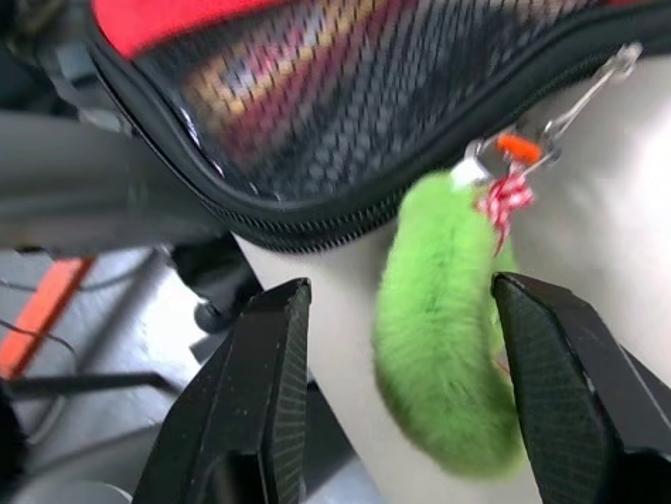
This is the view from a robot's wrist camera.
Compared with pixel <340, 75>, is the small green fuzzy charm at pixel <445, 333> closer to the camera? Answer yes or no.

Yes

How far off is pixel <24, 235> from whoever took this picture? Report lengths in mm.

I'd say 380 mm.

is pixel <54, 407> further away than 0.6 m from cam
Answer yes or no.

Yes

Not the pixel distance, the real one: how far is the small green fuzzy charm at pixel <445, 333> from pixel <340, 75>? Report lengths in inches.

3.1 in or so.

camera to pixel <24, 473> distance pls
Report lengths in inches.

Around 11.1 in.

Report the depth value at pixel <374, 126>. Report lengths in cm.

It's about 13.4 cm away.

